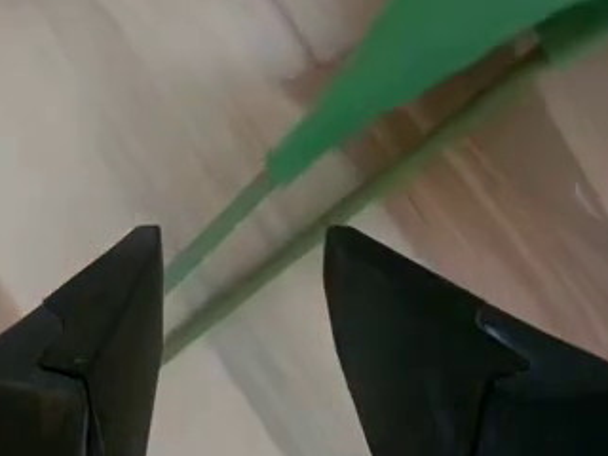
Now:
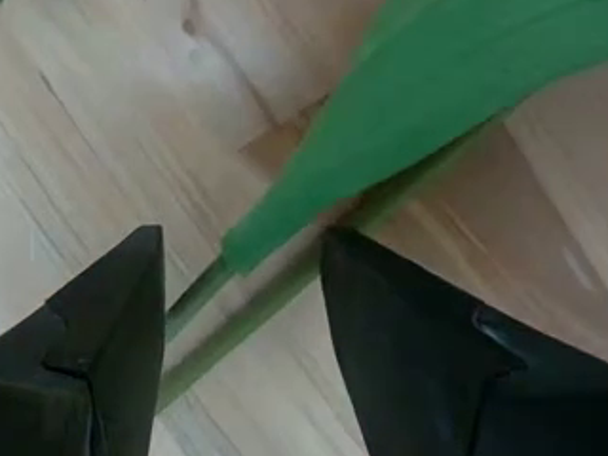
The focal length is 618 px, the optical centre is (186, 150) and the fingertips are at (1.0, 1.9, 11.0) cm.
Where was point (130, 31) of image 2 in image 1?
out of view
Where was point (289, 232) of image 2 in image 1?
[324, 149]
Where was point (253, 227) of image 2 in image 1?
[291, 147]
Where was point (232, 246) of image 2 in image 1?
[272, 164]
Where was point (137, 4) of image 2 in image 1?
out of view
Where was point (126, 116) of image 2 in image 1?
[186, 58]
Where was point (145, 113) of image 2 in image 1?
[203, 55]
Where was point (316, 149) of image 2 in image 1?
[352, 76]
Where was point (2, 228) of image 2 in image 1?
[79, 167]
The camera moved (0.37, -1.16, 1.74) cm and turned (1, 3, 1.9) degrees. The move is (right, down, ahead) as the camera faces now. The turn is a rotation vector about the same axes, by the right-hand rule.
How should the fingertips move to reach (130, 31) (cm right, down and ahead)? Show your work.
Same point in image 1: out of view, so can't triangulate
Depth by eye ≈ 11.6 cm
Right of the camera = (x − centre x) × depth ÷ focal length = (130 − 186) × 11.6 ÷ 618 = -1.1 cm
Down from the camera = (y − centre y) × depth ÷ focal length = (31 − 150) × 11.6 ÷ 618 = -2.2 cm
Offset = (right, down, depth) − fingertips = (-1.1, -2.2, 11.6) − (1.0, 1.9, 11.0) = (-2.1, -4.1, 0.6) cm
Would the fingertips close on that exact spot? no
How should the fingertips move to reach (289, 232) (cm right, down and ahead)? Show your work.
Same point in image 1: (324, 149)
Lens distortion: small
Without the rotation = (324, 149) rotated by (-1, -3, -1.9) degrees = (290, 156)
Disparity in y = 156 − 232 = -76 px
Pixels from centre = 156 − 150 = 6 px
Depth = (focal length × move down − pixels from centre × move ahead) ÷ disparity = (618 × (-1.16) − 6 × 1.74) ÷ (-76) = (-716.88 − 10.44) ÷ (-76) = -727.32 ÷ (-76) = 9.6 cm
Right of the camera = (x − centre x) × depth ÷ focal length = (289 − 186) × 9.6 ÷ 618 = 1.6 cm
Down from the camera = (y − centre y) × depth ÷ focal length = (232 − 150) × 9.6 ÷ 618 = 1.3 cm
Offset = (right, down, depth) − fingertips = (1.6, 1.3, 9.6) − (1.0, 1.9, 11.0) = (0.6, -0.6, -1.4) cm
Would the fingertips close on that exact spot? maybe
